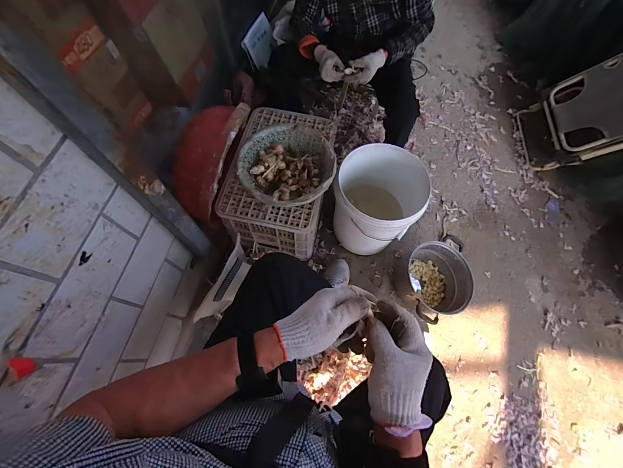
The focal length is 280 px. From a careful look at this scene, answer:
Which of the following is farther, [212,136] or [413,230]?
[413,230]

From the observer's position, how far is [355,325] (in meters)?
0.408

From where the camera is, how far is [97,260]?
61.3 cm

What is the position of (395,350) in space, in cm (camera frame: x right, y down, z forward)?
(11.0, 15.3, 37.2)

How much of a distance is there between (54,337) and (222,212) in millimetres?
630

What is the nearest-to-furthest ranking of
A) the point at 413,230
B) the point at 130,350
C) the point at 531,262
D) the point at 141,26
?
the point at 130,350 → the point at 141,26 → the point at 413,230 → the point at 531,262

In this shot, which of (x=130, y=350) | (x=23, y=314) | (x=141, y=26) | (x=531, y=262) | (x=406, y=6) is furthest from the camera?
(x=531, y=262)

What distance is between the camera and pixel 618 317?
1.721 meters

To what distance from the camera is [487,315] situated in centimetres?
138.1

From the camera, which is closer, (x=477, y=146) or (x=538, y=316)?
(x=538, y=316)

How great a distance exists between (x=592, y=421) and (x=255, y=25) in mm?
2666

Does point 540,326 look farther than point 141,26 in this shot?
Yes

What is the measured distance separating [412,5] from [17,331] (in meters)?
1.462

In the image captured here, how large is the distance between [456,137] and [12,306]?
216.9 cm

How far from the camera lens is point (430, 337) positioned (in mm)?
1266

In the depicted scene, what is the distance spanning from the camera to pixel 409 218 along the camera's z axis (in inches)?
37.52

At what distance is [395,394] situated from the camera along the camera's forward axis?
35.0 cm

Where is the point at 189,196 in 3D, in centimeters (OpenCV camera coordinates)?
(-42.6, -13.1, 98.5)

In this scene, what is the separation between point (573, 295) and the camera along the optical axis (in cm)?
165.1

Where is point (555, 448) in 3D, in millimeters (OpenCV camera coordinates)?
(1085, 950, 1251)

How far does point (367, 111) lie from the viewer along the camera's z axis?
5.688ft

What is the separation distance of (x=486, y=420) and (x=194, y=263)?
4.540 ft

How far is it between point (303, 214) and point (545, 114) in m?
2.237
